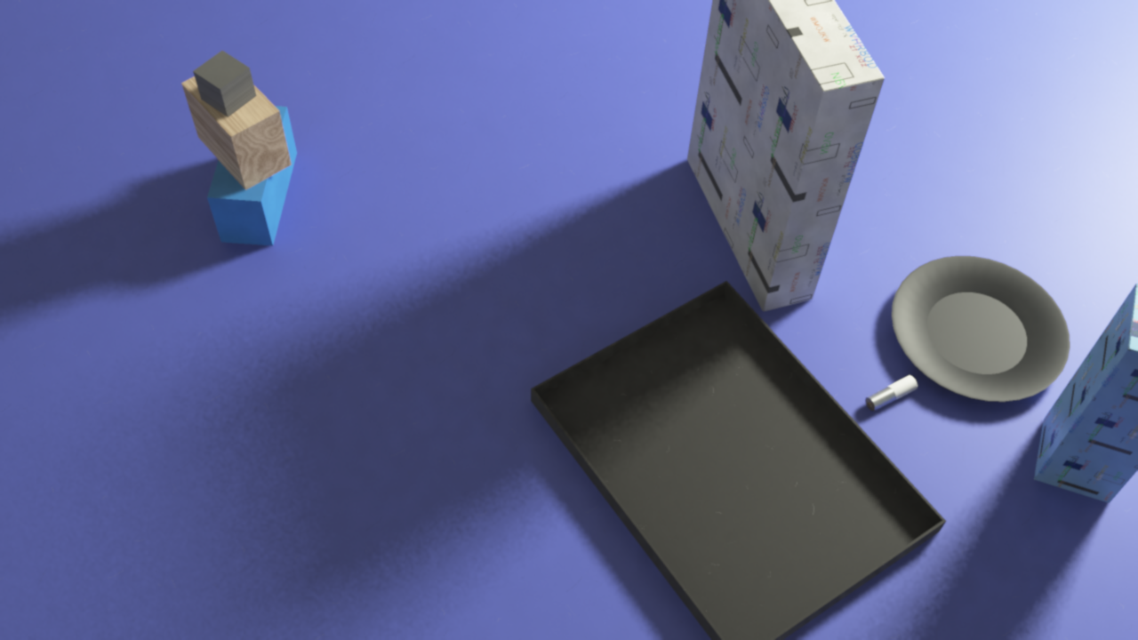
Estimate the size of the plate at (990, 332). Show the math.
Physical span: about 16.9 cm
Edges: (897, 289), (1064, 367)
Span in pixels = sqrt((1064 - 897)^2 + (367 - 289)^2) = 184 px
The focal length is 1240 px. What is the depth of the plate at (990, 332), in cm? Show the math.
Depth = focal length * physical span / span in pixels = 1240 * 16.9 / 184 = 113.9 cm
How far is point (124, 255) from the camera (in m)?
1.225
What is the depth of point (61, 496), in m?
1.074
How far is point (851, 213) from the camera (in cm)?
128.4
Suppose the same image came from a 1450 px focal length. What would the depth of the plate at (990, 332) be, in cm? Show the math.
Depth = focal length * physical span / span in pixels = 1450 * 16.9 / 184 = 133.2 cm
